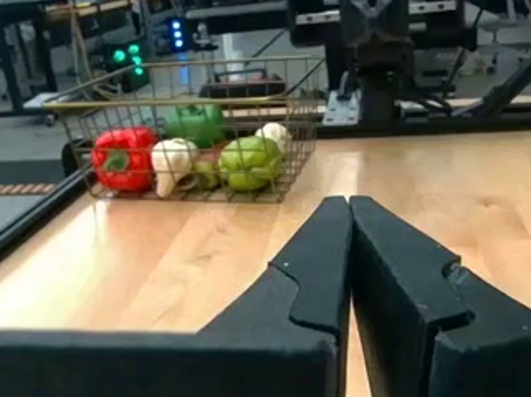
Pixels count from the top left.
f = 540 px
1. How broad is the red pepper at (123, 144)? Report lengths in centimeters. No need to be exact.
7 cm
